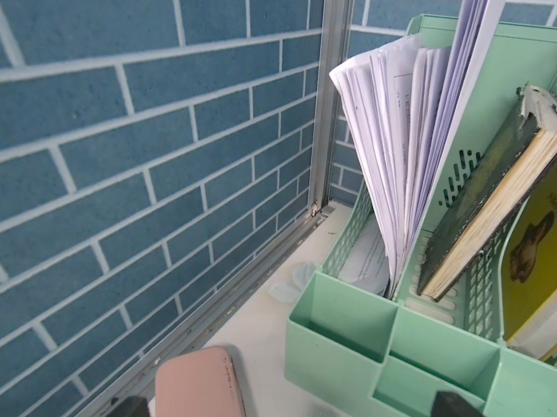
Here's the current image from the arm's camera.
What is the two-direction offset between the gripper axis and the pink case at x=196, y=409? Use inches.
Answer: It's 3.2 in to the left and 6.3 in down in the gripper's frame.
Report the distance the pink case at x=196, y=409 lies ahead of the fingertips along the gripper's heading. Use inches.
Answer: Still 4.0 in.
